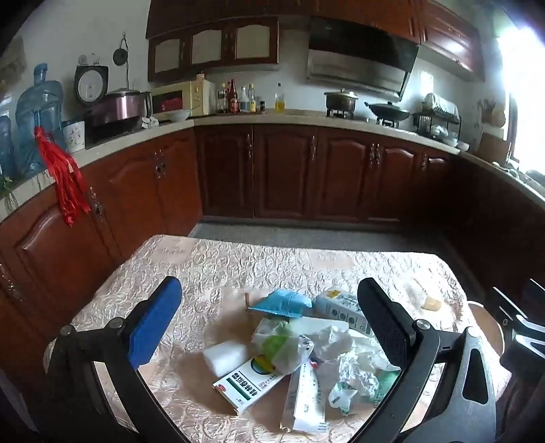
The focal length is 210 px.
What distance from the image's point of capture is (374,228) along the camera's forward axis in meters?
1.413

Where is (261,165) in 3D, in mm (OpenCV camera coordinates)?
(-51, -355, 1243)

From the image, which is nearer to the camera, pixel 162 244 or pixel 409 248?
pixel 162 244

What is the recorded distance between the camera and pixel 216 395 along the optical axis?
0.209 metres

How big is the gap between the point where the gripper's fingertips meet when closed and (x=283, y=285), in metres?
0.284

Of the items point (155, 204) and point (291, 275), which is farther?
point (155, 204)

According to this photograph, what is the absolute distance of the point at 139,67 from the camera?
1.024 m

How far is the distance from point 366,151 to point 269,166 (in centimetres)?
60.7

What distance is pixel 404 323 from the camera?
6.5cm

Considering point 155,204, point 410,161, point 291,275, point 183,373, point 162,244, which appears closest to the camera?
point 183,373

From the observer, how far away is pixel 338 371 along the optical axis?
20.4cm

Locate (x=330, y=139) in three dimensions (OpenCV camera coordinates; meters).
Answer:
(0.359, -0.502, 1.135)

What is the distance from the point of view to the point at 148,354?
64 millimetres

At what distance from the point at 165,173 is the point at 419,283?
1.057 meters

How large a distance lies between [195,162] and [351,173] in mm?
977

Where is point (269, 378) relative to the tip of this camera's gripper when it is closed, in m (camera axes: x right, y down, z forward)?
(0.000, 0.160, 0.085)

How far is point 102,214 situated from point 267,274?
55.8 cm

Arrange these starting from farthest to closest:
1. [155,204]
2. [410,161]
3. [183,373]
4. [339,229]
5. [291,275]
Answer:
[339,229], [410,161], [155,204], [291,275], [183,373]

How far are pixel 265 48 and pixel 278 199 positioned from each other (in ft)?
3.733

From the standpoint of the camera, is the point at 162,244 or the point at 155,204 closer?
the point at 162,244

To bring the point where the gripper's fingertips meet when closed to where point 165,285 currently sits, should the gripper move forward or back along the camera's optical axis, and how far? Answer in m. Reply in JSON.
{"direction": "back", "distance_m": 0.038}

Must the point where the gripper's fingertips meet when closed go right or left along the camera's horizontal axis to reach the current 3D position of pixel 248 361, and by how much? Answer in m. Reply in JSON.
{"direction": "left", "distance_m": 0.028}

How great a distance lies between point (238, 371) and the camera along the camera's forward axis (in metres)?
0.218

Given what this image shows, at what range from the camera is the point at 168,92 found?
1.141 meters

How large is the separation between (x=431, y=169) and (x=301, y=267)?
1376 mm

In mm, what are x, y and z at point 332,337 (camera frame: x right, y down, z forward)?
(81, 146, 237)

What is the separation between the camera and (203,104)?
121.8cm
